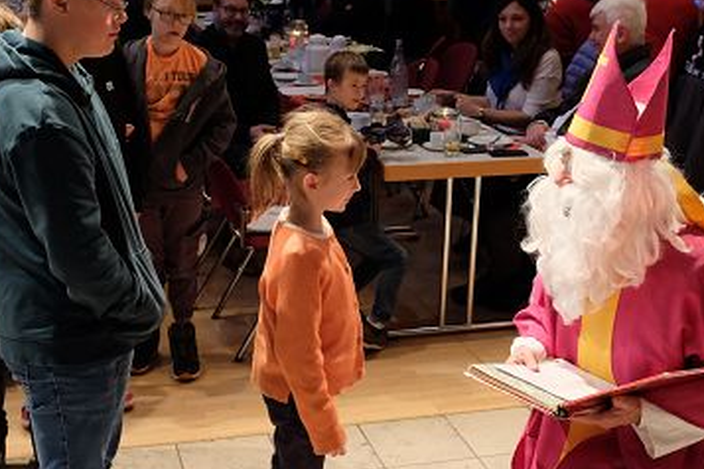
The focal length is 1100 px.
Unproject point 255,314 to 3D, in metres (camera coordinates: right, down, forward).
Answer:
(-0.42, 0.34, 4.72)

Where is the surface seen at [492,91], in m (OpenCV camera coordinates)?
(0.69, -0.70, 5.56)

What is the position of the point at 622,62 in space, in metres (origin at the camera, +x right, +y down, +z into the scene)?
(1.05, -0.67, 4.43)

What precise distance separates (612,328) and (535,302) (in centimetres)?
28

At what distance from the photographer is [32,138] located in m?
1.88

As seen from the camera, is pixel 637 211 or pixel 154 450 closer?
pixel 637 211

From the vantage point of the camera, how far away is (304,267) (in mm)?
2322

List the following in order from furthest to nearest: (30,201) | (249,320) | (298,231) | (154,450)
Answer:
(249,320)
(154,450)
(298,231)
(30,201)

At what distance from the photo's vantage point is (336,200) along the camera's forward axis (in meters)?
2.42

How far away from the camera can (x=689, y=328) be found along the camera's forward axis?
2.18m

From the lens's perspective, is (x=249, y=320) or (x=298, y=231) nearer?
(x=298, y=231)

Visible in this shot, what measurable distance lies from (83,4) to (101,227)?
40 cm

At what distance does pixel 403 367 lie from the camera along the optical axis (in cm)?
424

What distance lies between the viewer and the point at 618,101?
209 cm

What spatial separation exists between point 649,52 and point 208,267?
2217 millimetres

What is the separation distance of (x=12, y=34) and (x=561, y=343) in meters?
1.30

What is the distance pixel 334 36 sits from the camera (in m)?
7.25

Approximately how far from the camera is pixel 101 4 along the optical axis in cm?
200

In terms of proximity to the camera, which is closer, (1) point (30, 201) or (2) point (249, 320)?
(1) point (30, 201)

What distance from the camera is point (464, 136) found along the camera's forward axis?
478 cm

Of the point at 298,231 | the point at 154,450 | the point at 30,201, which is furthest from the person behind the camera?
the point at 154,450

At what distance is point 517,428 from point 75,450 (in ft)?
6.29

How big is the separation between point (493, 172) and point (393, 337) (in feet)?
2.56
